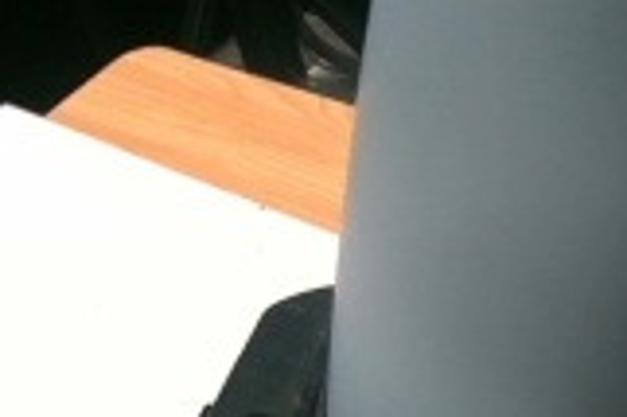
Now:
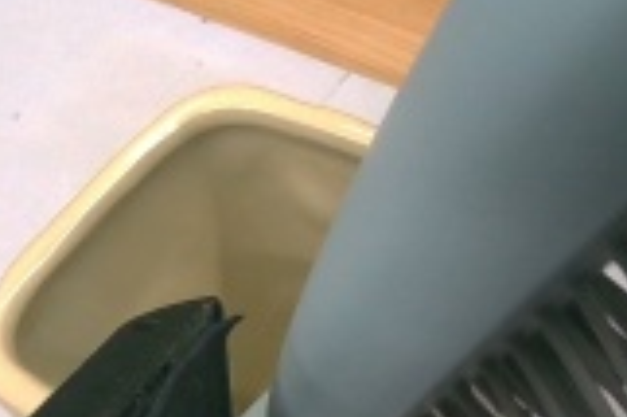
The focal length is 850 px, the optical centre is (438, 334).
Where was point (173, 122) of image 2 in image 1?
hidden
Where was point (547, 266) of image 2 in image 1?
moved
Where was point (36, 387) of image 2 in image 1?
out of view
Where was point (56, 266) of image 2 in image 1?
out of view
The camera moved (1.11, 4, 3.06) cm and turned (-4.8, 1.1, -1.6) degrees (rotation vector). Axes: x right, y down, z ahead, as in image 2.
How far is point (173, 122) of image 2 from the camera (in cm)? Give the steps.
Match in image 1: hidden, so can't triangulate
Depth: about 17.2 cm
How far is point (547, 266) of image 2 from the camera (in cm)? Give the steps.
Match in image 1: it moved, so can't triangulate
Depth: about 7.6 cm
